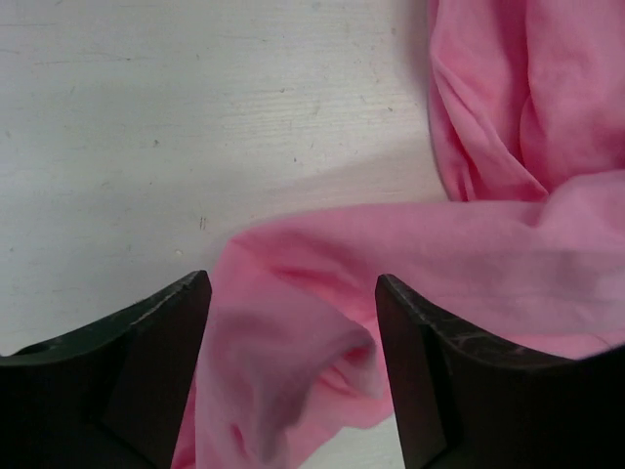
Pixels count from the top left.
- Which one's further back, the spot at (x=47, y=324) or the spot at (x=479, y=451)?
- the spot at (x=47, y=324)
- Estimate the distance from the camera to the spot at (x=91, y=193). Give it in millimetres.
- 188 millimetres
- Please tell me the depth of the spot at (x=518, y=124) as seen from the camera. Give it in millimetres.
- 202 millimetres
